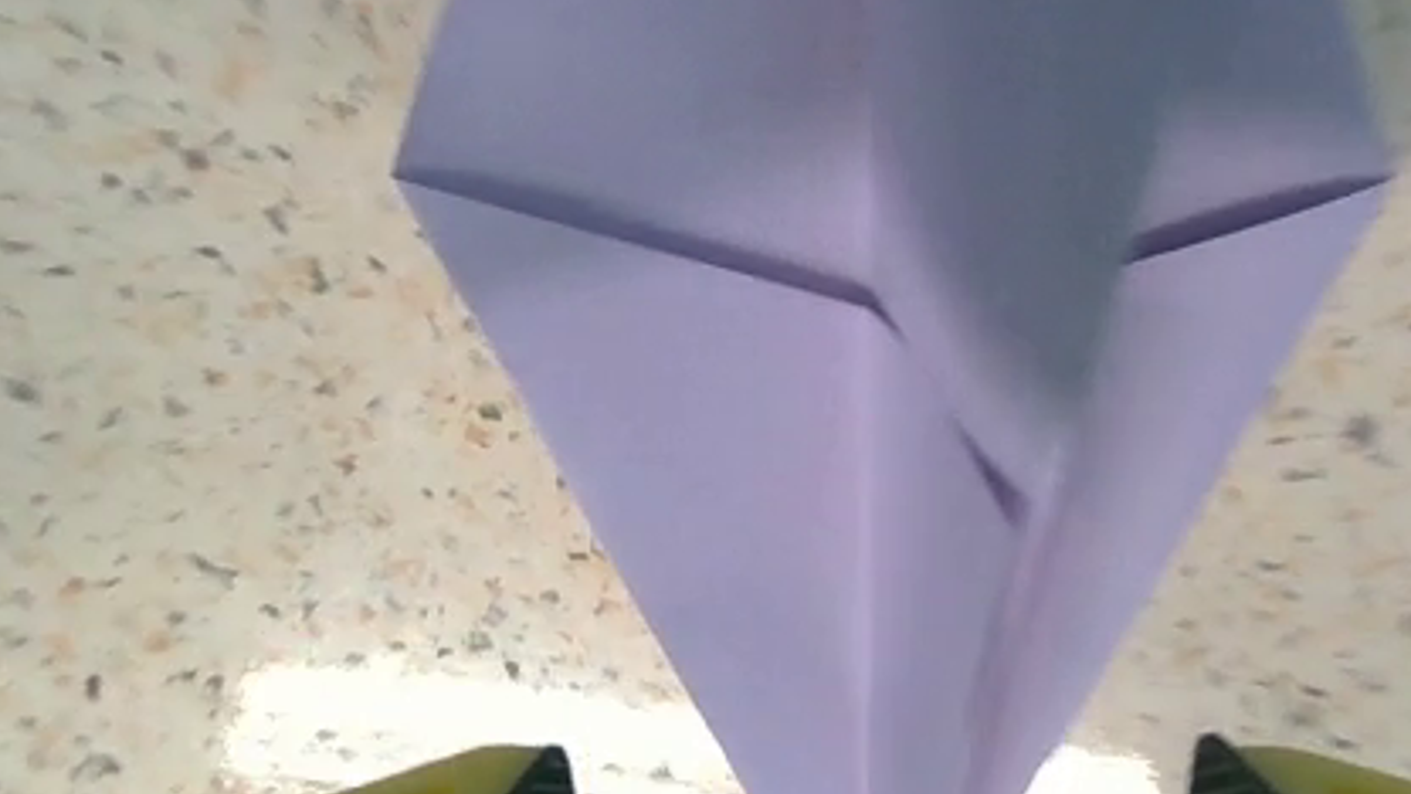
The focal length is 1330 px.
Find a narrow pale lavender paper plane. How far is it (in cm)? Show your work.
Position in the image: (897, 167)
Endpoints: (435, 43), (1299, 323)
Size in pixels = sqrt((1299 - 435)^2 + (323 - 43)^2) = 908 px
Real size: about 11.0 cm
Distance = focal length * real size / size in pixels = 1330 * 11.0 / 908 = 16.1 cm
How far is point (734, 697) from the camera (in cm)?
17.6
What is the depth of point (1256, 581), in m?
0.167
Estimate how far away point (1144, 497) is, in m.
0.166
